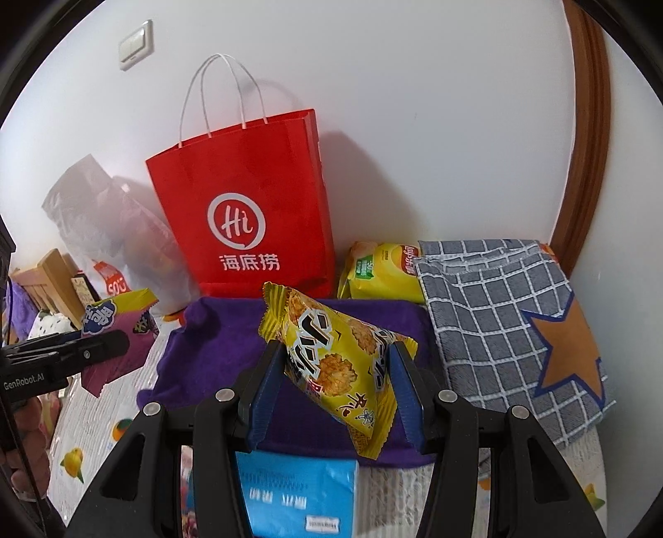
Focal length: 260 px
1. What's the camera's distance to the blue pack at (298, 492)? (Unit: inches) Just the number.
6.0
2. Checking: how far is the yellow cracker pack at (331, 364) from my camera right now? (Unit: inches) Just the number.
3.8
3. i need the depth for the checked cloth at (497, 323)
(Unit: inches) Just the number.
11.6
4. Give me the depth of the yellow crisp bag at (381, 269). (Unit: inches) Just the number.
14.8
